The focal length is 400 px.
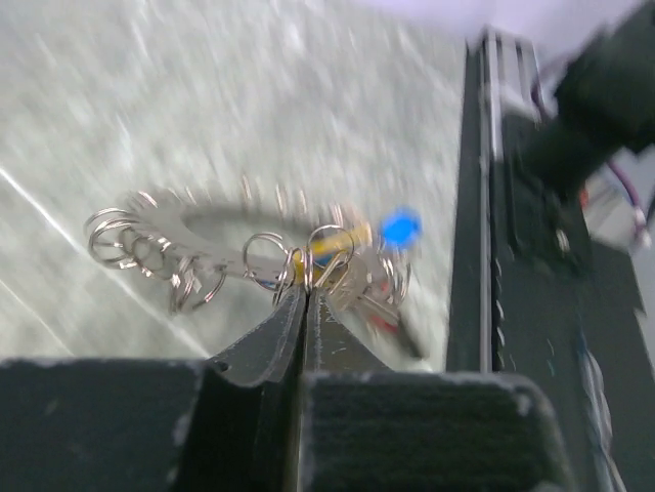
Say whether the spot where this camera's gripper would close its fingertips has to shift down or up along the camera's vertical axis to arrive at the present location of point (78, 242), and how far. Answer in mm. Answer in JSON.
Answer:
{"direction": "up", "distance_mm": 21}

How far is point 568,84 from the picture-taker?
0.29m

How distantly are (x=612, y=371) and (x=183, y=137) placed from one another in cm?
34.5

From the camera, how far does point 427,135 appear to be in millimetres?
377

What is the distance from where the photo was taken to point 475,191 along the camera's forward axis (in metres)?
0.35

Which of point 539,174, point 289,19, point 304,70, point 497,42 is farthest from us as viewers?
point 497,42

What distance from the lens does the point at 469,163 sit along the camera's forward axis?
373 mm

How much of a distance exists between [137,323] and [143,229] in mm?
53

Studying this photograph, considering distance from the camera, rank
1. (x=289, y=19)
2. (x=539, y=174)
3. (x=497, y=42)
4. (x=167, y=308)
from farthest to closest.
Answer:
(x=497, y=42) → (x=289, y=19) → (x=539, y=174) → (x=167, y=308)

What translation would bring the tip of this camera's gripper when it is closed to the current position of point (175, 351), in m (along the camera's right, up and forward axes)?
(-0.074, -0.037, 0.062)

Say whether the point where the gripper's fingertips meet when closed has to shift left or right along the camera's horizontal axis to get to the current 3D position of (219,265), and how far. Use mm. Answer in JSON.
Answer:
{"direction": "left", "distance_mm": 49}

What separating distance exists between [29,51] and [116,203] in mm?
173

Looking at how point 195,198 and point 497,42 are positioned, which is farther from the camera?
point 497,42

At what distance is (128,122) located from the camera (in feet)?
0.97

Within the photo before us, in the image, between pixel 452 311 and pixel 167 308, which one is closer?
pixel 167 308

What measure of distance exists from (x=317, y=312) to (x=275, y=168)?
0.688 feet

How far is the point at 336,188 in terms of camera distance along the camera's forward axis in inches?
12.15

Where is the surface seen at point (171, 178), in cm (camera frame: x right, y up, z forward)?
(-10.7, 4.8, 27.5)

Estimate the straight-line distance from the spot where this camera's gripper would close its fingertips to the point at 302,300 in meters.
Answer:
0.02

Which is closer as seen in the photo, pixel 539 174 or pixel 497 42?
pixel 539 174

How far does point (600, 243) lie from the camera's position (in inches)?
13.45

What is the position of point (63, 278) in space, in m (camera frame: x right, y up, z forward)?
(-0.144, -0.016, 0.218)

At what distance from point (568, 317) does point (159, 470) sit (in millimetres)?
319

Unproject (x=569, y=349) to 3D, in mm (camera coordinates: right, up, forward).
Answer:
(166, -68, 270)

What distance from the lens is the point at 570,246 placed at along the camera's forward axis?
0.32m

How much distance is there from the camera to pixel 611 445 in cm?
23.6

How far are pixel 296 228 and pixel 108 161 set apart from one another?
13.5 cm
